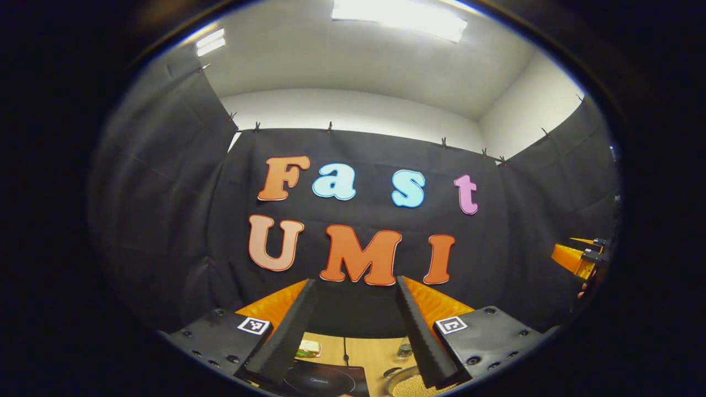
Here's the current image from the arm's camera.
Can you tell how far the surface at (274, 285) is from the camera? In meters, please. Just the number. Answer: 0.712
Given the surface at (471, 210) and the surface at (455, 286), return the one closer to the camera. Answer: surface at (455, 286)
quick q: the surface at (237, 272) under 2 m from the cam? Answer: yes
